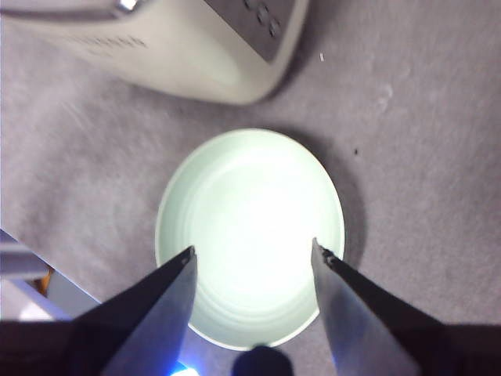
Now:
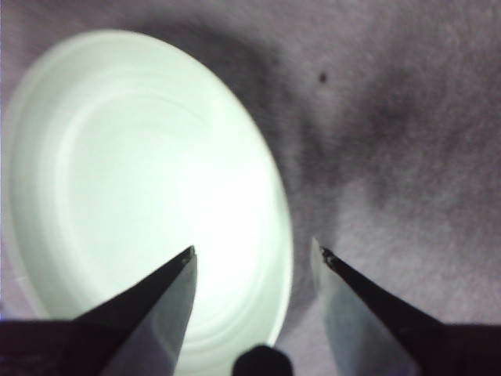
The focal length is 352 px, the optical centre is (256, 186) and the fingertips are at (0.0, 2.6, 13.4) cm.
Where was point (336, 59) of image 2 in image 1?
[363, 142]
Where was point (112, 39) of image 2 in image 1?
[236, 135]
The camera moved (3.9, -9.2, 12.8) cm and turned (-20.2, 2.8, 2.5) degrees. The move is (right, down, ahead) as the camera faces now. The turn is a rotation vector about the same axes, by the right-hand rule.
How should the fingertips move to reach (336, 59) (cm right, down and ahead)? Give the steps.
Same point in image 1: (363, 142)
Lens distortion: small
Corrected for the turn = (363, 142) rotated by (20.2, -2.8, -2.5) degrees = (351, 1)
Disparity in y = 1 - 59 = -58 px
Pixels from centre = 1 - 186 = -185 px
Depth = (focal length × move down - pixels from centre × move ahead) / disparity = (352 × (-9.2) - (-185) × 12.8) / (-58) = (-3238.4 - (-2368)) / (-58) = -870.4 / (-58) = 15.0 cm
Right of the camera = (x - centre x) × depth / focal length = (336 - 256) × 15.0 / 352 = 3.4 cm
Down from the camera = (y - centre y) × depth / focal length = (59 - 186) × 15.0 / 352 = -5.4 cm
From the fingertips = (right, down, depth) - fingertips = (3.4, -5.4, 15.0) - (0.0, 2.6, 13.4) = (3.4, -8.0, 1.6) cm
Is that point where the fingertips would close? no
